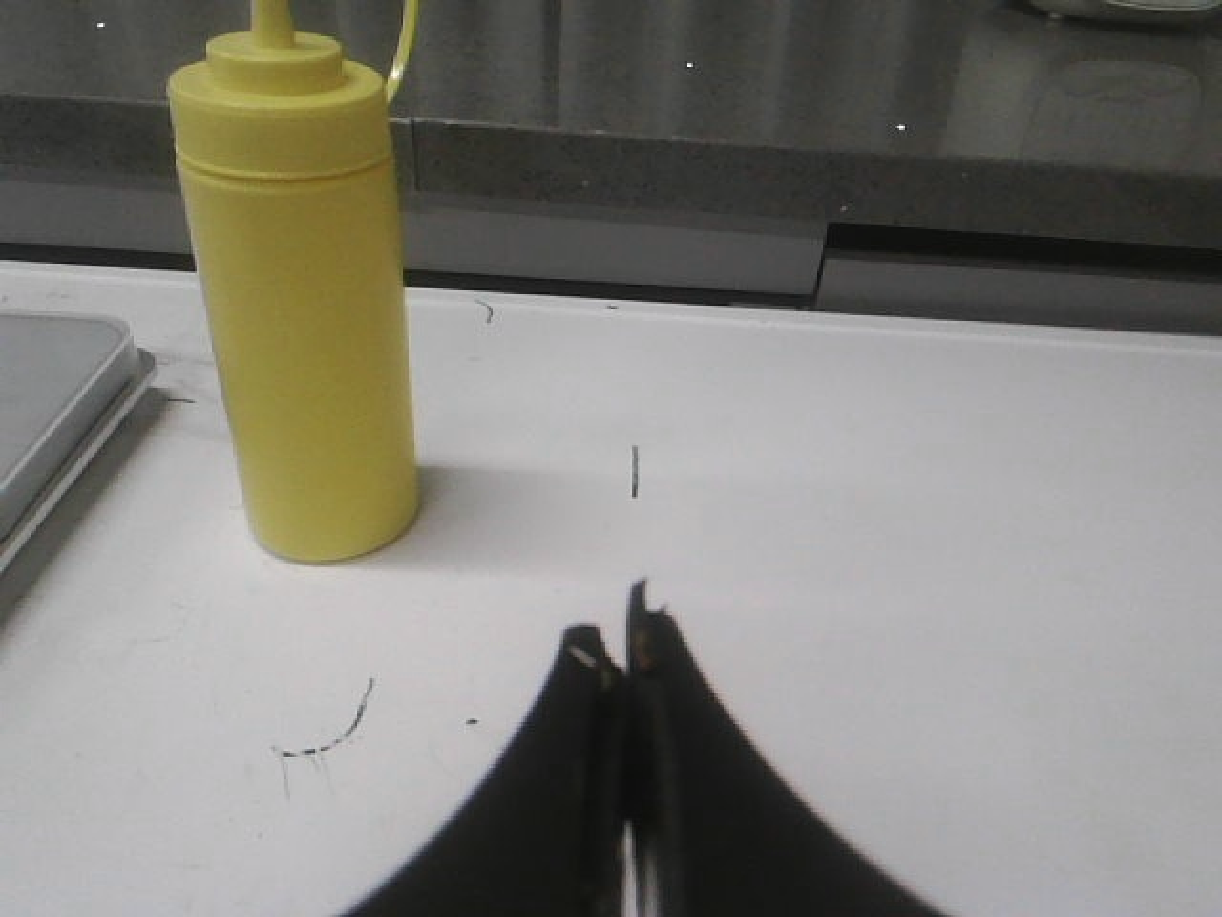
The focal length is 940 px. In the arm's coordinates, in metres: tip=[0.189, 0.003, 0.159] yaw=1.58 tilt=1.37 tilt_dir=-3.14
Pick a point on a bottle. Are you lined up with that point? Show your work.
Bottle: at (302, 308)
Where the gripper would land if lowered straight down: below the image
Gap right in the image ≈ -0.095 m
Gap up in the image ≈ 0.180 m
Image right, in the arm's axes = (cos(yaw), sin(yaw)) = (cos(1.58), sin(1.58)) = (-0.009, 1.000)
Image up, in the arm's axes = (-sin(yaw), cos(yaw)) = (-1.000, -0.009)
Move = gap right × image right + gap up × image up = -0.095 × (-0.009, 1.000) + 0.180 × (-1.000, -0.009) = (-0.179, -0.097) m
New position = tip + move = (0.189, 0.003) + (-0.179, -0.097) = (0.010, -0.094) m
Distance to move = √((-0.179)² + (-0.097)²) = 0.204 m
Lined up (within 0.02 m)? 0.204 ≥ 0.02, so no
